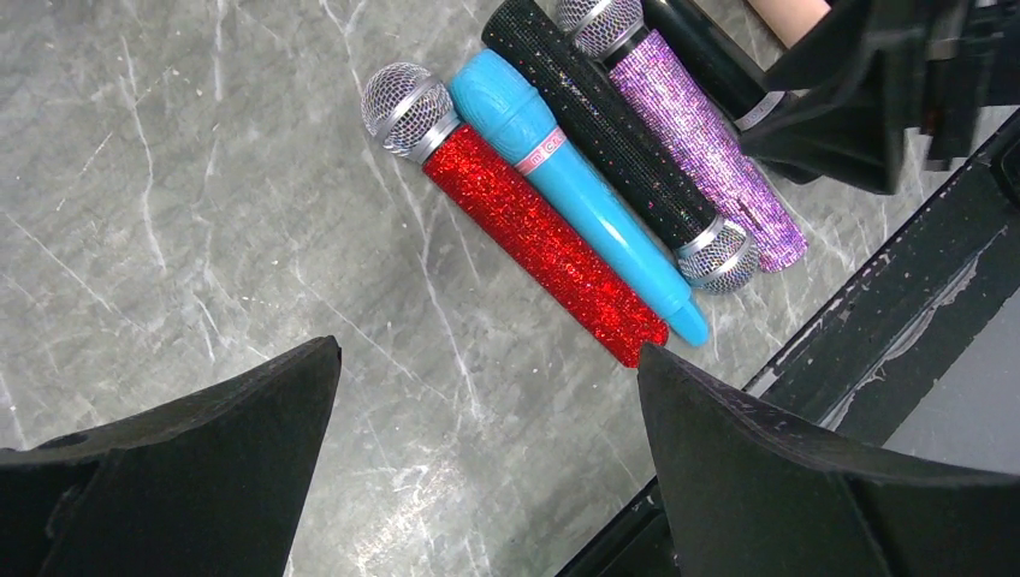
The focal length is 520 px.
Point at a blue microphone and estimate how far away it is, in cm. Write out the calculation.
Position in the image: (500, 107)
Edge pixels: (463, 67), (691, 297)
Size in pixels = sqrt((691 - 463)^2 + (297 - 67)^2) = 324 px
Real size: about 20.2 cm
Distance from the camera = focal length * real size / size in pixels = 520 * 20.2 / 324 = 32.4 cm
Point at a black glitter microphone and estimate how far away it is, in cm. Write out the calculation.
Position in the image: (710, 243)
Edge pixels: (596, 168), (644, 124)
Size in pixels = sqrt((644 - 596)^2 + (168 - 124)^2) = 65 px
Real size: about 4.1 cm
Distance from the camera = focal length * real size / size in pixels = 520 * 4.1 / 65 = 32.8 cm
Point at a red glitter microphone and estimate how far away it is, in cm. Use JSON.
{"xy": [409, 114], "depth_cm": 28.0}
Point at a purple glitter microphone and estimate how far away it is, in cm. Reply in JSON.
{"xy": [604, 23], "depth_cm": 31.4}
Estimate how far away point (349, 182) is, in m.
0.316
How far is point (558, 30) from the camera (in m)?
0.316
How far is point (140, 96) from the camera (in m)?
0.288
